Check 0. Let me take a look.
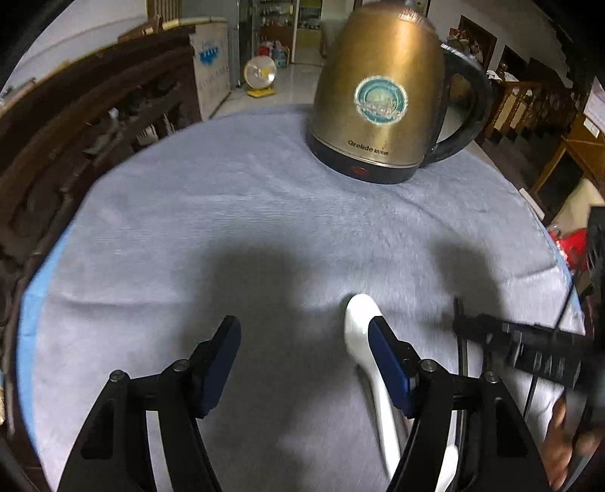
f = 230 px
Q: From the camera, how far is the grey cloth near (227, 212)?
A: 0.194 m
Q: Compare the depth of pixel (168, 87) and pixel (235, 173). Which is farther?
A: Pixel (168, 87)
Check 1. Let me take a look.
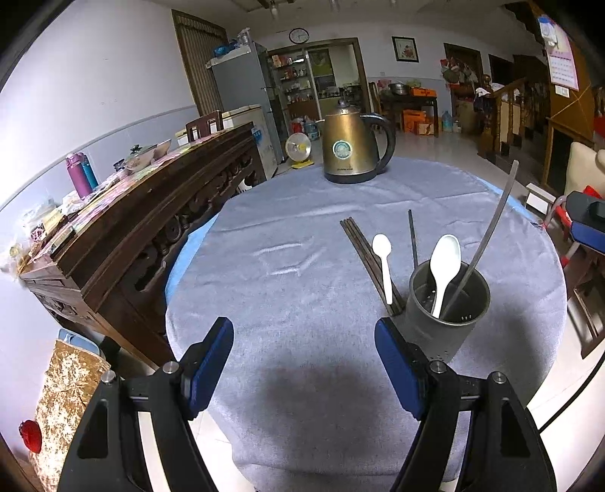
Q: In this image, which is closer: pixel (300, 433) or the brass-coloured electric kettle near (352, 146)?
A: Pixel (300, 433)
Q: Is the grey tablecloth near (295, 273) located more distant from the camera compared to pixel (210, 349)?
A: Yep
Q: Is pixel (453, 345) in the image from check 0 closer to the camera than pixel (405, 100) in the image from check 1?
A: Yep
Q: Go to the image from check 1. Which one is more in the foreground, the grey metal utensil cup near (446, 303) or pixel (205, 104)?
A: The grey metal utensil cup near (446, 303)
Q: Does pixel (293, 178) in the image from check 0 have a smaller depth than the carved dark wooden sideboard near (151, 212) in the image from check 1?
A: Yep
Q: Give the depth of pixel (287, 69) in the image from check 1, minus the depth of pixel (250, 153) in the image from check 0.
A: 3.169 m
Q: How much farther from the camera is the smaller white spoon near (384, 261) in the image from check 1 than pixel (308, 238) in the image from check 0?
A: 0.156 m
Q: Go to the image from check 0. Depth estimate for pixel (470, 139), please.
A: 0.205 m
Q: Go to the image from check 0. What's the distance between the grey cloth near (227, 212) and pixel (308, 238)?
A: 0.076 m
